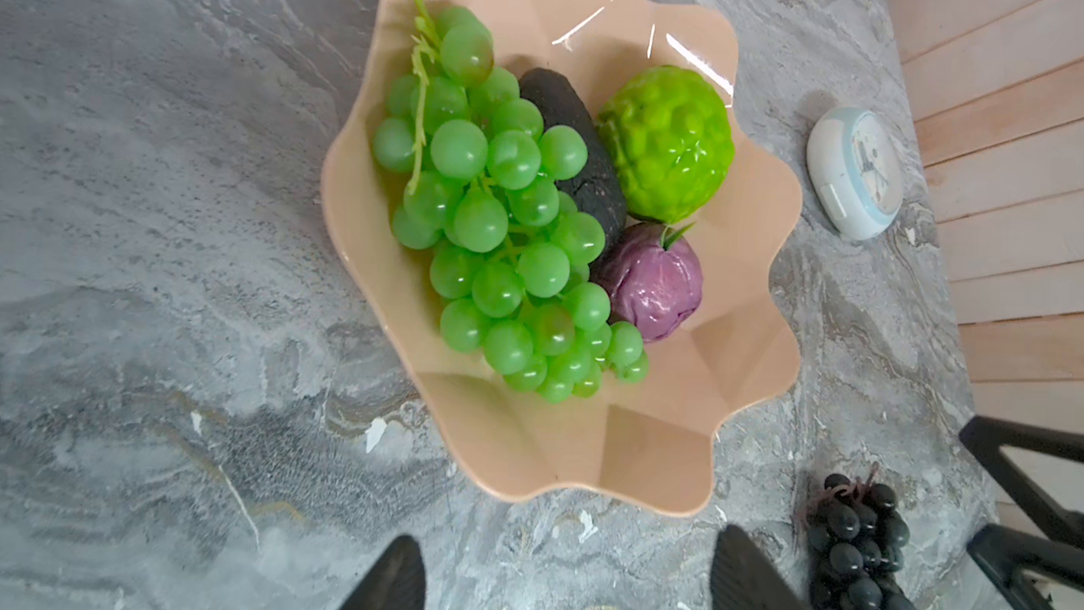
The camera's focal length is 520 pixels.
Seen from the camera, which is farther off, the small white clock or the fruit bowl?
the small white clock

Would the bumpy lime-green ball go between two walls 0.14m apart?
yes

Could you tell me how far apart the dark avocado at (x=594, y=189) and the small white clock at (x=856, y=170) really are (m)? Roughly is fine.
0.29m

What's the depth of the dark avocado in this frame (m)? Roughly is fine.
0.21m

